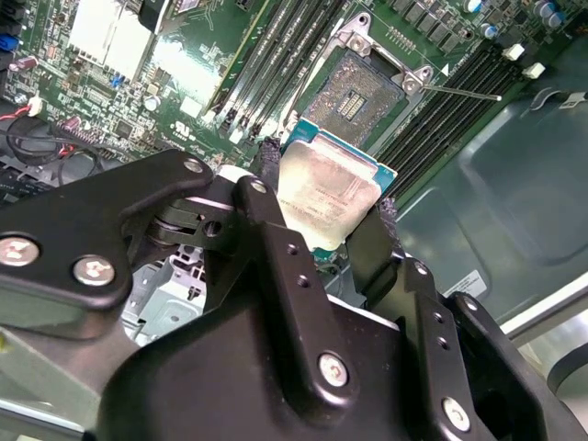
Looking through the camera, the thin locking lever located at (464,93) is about twenty-five centimetres away.
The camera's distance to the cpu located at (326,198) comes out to fifteen centimetres.
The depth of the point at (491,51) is twenty-three centimetres.
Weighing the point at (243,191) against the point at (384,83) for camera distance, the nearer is the point at (243,191).
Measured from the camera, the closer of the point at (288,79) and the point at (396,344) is the point at (396,344).
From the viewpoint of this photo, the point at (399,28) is twenty-three centimetres away.
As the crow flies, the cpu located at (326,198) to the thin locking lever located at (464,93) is seventeen centimetres.
